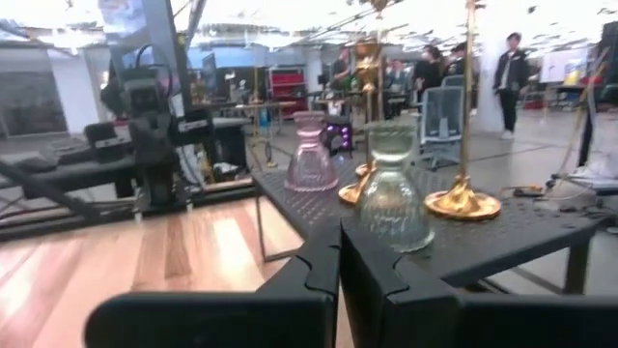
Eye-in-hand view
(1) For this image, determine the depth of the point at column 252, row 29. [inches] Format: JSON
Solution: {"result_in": 177.0}
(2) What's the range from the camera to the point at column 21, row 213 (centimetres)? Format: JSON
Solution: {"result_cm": 70.8}
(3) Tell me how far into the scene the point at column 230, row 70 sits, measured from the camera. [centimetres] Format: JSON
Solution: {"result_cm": 455.5}
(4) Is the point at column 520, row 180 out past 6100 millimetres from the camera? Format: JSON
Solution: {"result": false}
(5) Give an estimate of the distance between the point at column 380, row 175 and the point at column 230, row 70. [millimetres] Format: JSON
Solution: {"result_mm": 4729}
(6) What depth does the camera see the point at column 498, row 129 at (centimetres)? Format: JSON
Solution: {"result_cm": 457.3}
